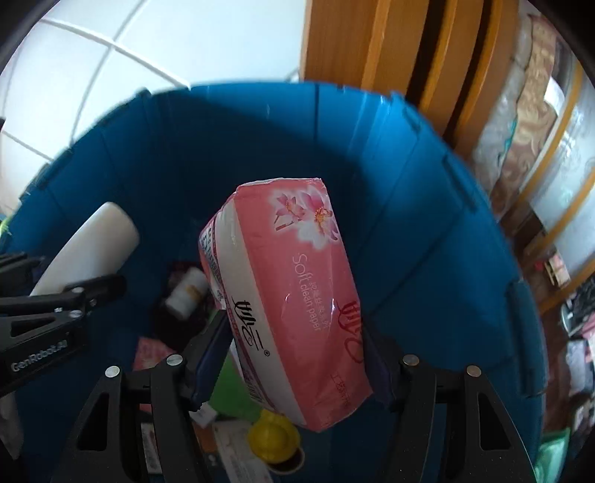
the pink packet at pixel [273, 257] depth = 8.9 cm.
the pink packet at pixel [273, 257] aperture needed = 6.0 cm.
